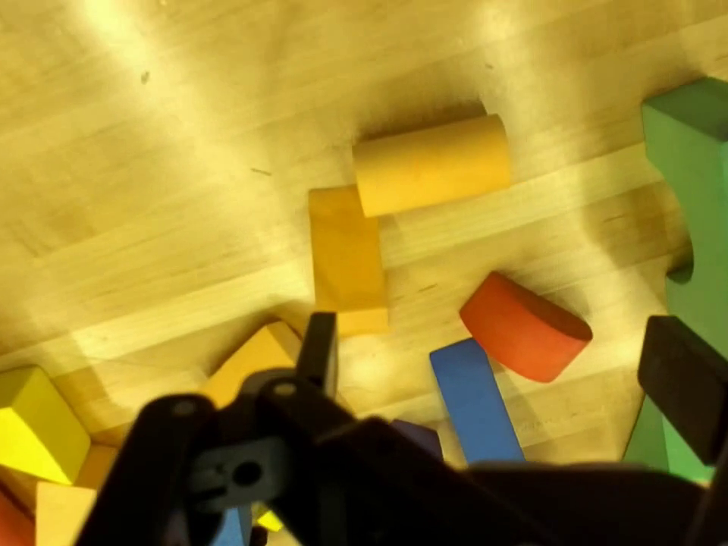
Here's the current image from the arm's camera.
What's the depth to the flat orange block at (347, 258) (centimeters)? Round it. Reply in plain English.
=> The distance from the camera to the flat orange block at (347, 258) is 30 cm.
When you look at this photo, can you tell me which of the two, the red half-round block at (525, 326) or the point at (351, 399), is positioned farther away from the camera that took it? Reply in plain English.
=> Between the red half-round block at (525, 326) and the point at (351, 399), the object deeper in the scene is the point at (351, 399).
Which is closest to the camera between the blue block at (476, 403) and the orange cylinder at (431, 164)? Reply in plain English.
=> Between the blue block at (476, 403) and the orange cylinder at (431, 164), the one more in the foreground is the orange cylinder.
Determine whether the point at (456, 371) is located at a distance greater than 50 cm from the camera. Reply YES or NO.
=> NO
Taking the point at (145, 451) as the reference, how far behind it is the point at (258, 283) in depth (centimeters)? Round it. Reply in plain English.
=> Along the viewing axis, the point at (258, 283) lies beyond the point at (145, 451) by 24 cm.
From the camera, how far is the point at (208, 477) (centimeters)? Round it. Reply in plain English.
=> The depth of the point at (208, 477) is 11 cm.
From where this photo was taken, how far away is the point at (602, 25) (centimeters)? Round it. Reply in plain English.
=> The camera sees the point at (602, 25) at a depth of 27 cm.
